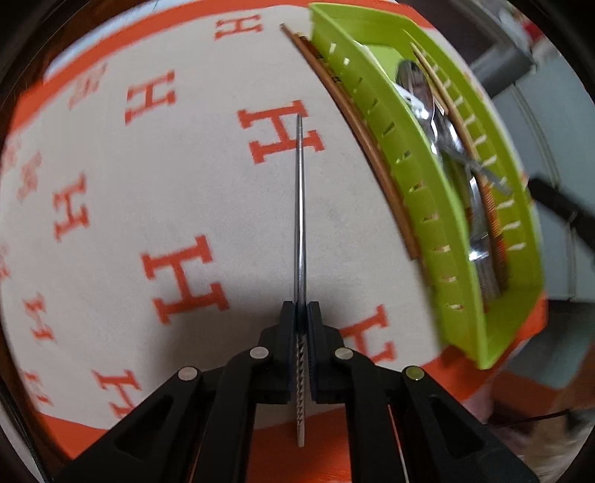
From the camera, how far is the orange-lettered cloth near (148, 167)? 12.3 cm
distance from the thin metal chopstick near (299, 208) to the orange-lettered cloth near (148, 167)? 10.6 cm
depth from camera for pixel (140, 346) 11.6 cm
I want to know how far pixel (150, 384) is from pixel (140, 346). 2.9 cm
